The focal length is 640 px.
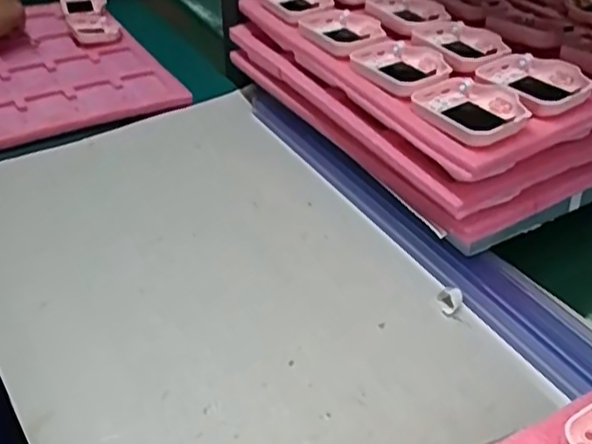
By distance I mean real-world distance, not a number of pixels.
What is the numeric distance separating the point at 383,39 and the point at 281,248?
203 mm

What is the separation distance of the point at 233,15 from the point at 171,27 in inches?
16.54

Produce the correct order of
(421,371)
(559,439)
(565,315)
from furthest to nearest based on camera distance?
(565,315)
(421,371)
(559,439)

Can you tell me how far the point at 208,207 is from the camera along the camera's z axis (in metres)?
0.577

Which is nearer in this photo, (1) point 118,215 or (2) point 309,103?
(1) point 118,215

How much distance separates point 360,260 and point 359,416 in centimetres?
14.9

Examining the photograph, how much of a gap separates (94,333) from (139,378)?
5.8cm

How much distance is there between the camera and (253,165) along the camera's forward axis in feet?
1.977

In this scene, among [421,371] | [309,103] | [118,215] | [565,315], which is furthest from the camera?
[309,103]

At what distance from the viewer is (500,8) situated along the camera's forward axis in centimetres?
62.3

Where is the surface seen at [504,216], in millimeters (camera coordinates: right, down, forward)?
(159, -4, 487)

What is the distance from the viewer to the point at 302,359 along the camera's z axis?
0.442 metres

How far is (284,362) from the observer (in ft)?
1.443

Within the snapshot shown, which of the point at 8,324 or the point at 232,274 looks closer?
the point at 8,324

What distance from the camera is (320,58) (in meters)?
0.579

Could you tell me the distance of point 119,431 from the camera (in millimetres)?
398

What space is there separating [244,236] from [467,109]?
21.3cm

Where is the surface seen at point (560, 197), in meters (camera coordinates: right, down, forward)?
(0.212, -0.020, 0.513)

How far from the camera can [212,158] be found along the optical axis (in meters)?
0.606

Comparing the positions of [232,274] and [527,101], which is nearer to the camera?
[527,101]

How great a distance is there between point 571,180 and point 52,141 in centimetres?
49.1

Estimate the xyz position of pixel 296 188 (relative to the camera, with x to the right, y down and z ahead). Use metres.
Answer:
(0.000, -0.031, 0.583)

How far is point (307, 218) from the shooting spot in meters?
0.560
